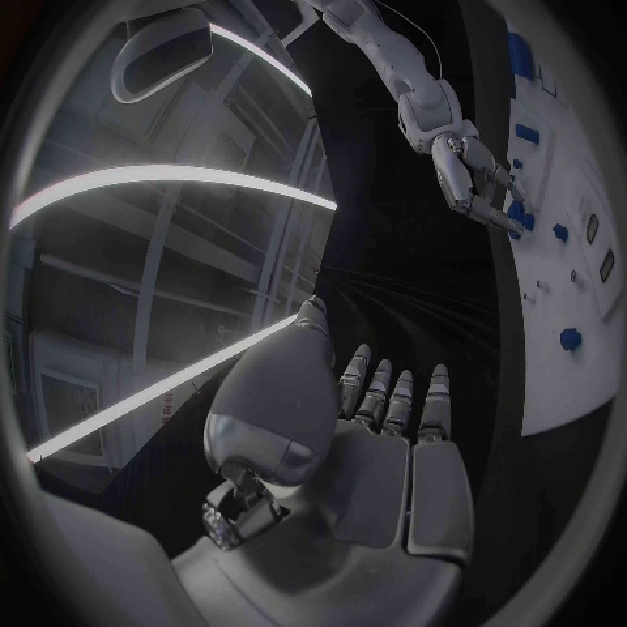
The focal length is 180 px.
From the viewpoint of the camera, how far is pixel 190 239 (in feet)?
6.026
